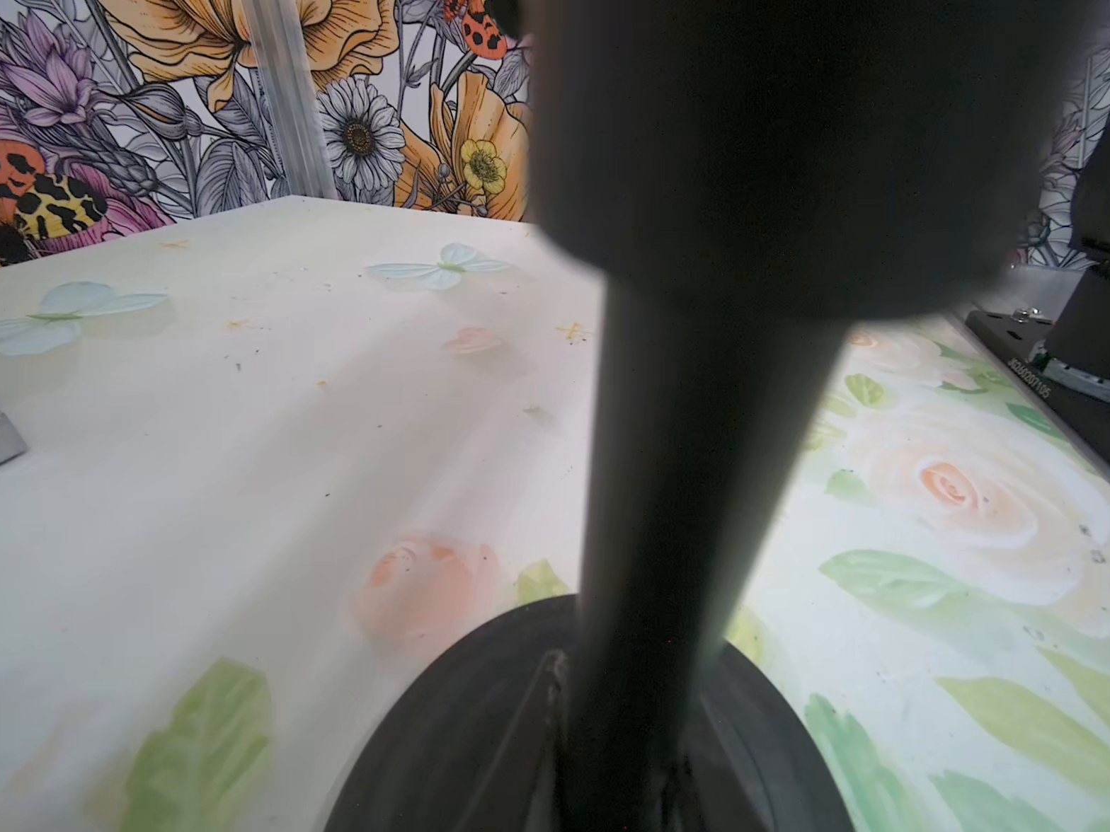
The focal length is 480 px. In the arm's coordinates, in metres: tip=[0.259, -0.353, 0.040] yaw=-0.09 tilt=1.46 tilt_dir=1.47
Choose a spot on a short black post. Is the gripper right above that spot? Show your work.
Short black post: pixel (670, 513)
Spot straight below the gripper: (603, 777)
Error right in the image: about -0.002 m
Error up in the image: about -0.022 m (measured in the arm's xy plane; from this camera angle, the point appears above the landing spot)
Image right, in the arm's axes = (cos(yaw), sin(yaw)) = (cos(-0.09), sin(-0.09)) = (0.996, -0.090)
Image up, in the arm's axes = (-sin(yaw), cos(yaw)) = (0.090, 0.996)
Move = error right * image right + error up * image up = -0.002 * (0.996, -0.090) + (-0.022) * (0.090, 0.996) = (-0.004, -0.022) m
Target = tip + move = (0.259, -0.353) + (-0.004, -0.022) = (0.255, -0.375) m
Length of the move = sqrt((-0.004)^2 + (-0.022)^2) = 0.022 m
Lined up (within 0.02 m)? 0.022 >= 0.02, so no
